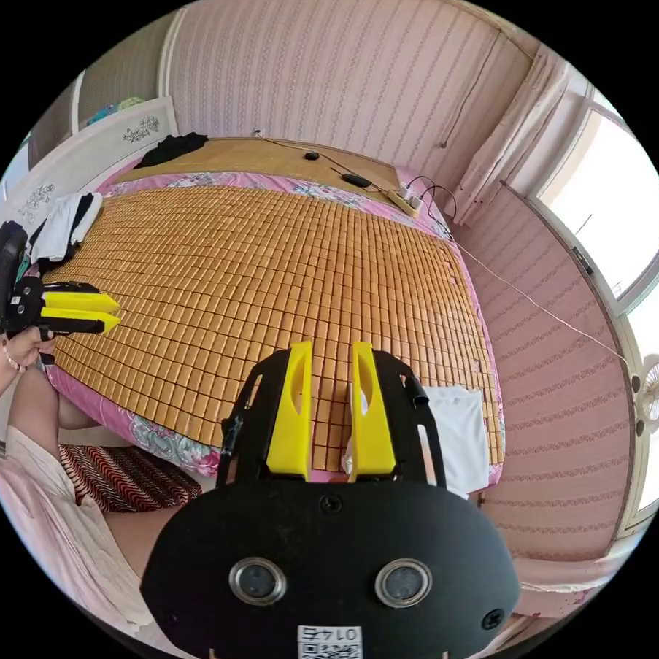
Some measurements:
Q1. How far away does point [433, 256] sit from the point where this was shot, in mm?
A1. 650 mm

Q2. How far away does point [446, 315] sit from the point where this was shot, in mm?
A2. 515 mm

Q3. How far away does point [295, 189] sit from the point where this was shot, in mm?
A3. 698 mm

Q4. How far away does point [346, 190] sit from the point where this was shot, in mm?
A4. 776 mm

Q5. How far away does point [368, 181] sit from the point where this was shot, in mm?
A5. 837 mm

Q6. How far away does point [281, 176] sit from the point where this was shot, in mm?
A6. 742 mm

